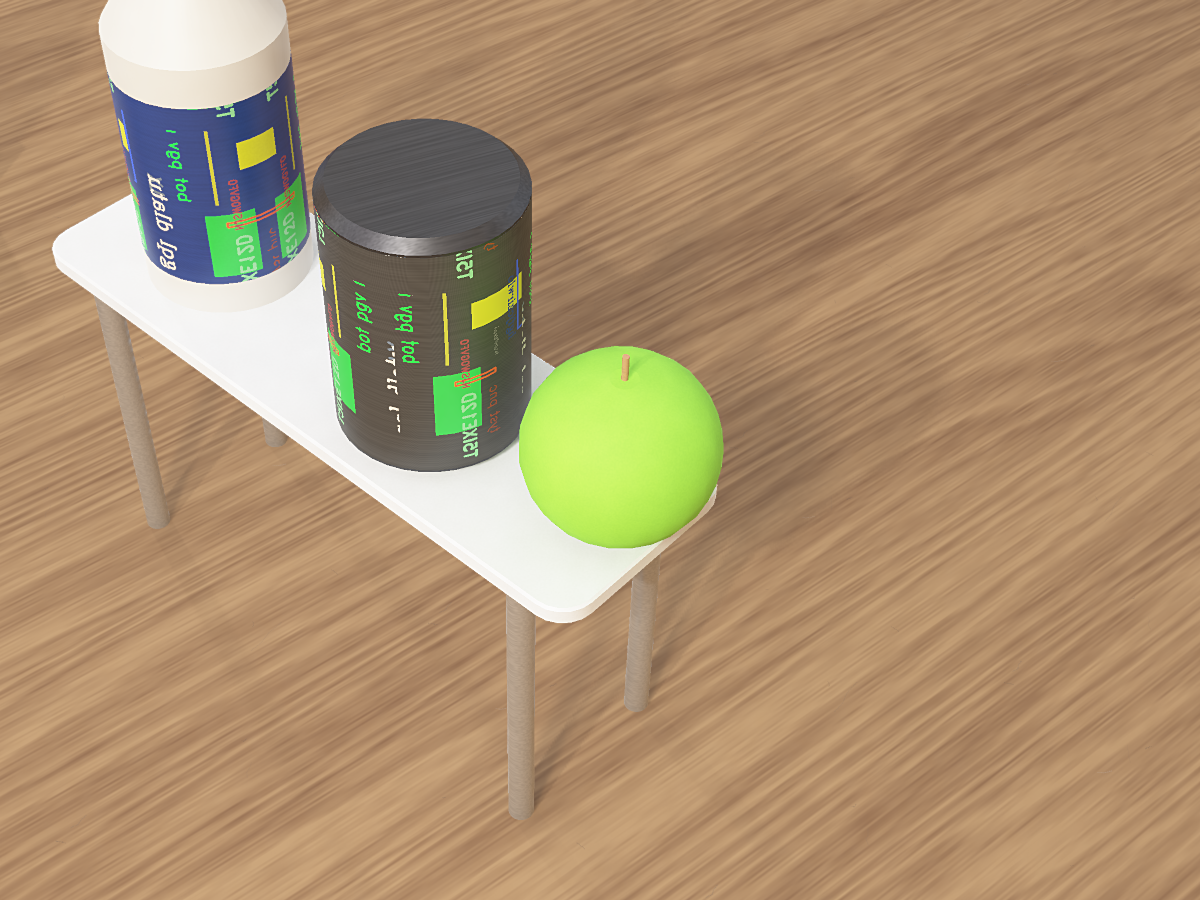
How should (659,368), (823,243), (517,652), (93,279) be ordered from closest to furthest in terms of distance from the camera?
(659,368) < (517,652) < (93,279) < (823,243)

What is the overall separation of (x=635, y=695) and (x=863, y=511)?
167mm

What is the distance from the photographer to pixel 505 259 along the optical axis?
1.896ft

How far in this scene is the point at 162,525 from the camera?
0.823 meters

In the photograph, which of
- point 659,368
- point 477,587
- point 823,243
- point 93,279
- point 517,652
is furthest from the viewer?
point 823,243

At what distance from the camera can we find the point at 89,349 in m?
0.908

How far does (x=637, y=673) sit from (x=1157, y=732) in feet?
0.759

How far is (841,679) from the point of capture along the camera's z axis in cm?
77.4

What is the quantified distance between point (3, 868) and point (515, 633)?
9.51 inches

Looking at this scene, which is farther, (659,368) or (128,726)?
(128,726)

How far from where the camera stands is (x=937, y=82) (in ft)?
3.624

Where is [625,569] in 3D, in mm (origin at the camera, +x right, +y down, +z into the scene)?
(9, 42, 609)

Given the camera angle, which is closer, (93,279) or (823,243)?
(93,279)

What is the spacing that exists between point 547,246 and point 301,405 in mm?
344

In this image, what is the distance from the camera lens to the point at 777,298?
95.3 centimetres

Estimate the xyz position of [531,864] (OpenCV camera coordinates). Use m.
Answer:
(-0.028, 0.169, 0.704)

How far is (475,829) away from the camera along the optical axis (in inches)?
28.15

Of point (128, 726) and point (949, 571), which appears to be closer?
point (128, 726)

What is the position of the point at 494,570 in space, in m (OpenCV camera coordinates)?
(-0.037, 0.042, 0.606)

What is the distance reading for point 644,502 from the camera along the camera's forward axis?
57.5 centimetres

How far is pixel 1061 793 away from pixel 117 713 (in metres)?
0.407

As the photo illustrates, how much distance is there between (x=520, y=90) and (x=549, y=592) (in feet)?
1.828

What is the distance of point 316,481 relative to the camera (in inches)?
33.37
